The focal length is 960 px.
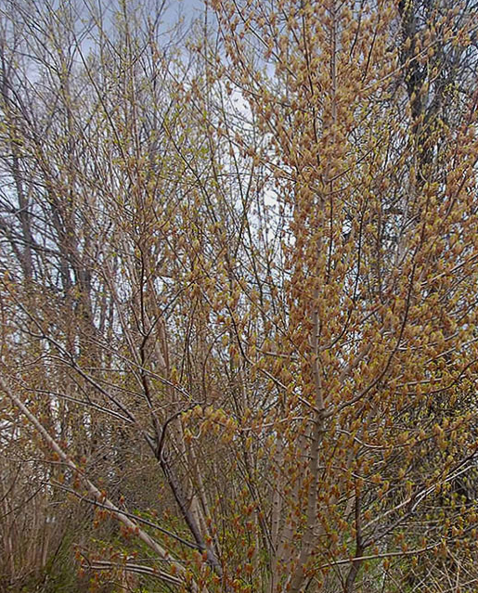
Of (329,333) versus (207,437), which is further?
(207,437)

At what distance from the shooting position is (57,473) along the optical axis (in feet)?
33.5

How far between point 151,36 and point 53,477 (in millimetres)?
4543

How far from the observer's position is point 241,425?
6378 mm

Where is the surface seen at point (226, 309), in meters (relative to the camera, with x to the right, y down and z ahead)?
(-0.09, 0.09, 6.66)

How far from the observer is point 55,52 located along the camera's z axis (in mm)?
11289

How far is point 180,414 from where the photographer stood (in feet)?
21.5

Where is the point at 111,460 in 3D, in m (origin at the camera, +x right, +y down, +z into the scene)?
(-1.41, 1.82, 10.76)

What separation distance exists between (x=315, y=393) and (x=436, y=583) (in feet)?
5.40

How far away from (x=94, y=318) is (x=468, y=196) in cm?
423

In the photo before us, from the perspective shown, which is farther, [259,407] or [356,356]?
[259,407]

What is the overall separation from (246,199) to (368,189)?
130 centimetres

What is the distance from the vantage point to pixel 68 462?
23.2ft

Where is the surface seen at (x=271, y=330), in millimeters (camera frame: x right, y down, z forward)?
(234, 246, 6952)

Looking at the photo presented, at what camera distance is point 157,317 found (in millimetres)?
7207

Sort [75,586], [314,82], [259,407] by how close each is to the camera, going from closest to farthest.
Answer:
1. [314,82]
2. [259,407]
3. [75,586]

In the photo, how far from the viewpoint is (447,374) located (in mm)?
6143

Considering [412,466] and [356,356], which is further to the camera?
[412,466]

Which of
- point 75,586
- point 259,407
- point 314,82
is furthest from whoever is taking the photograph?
point 75,586

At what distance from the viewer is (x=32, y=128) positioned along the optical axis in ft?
33.1

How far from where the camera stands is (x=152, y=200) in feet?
23.0

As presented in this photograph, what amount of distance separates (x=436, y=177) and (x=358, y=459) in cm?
228

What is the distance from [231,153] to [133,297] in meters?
1.36
